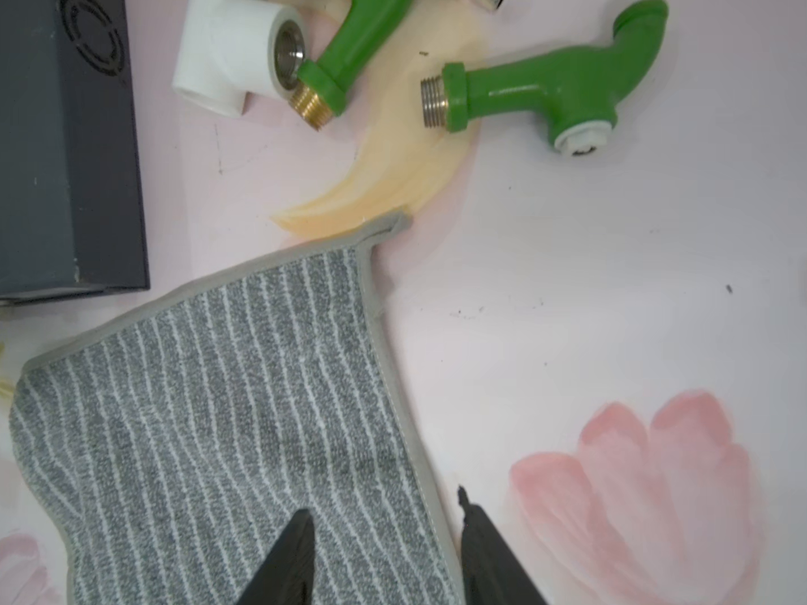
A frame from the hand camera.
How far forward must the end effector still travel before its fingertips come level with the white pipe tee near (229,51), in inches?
5.9

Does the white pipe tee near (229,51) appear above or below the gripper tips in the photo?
above

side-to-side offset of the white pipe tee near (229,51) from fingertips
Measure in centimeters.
left 7.6

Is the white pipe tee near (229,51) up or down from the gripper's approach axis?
up

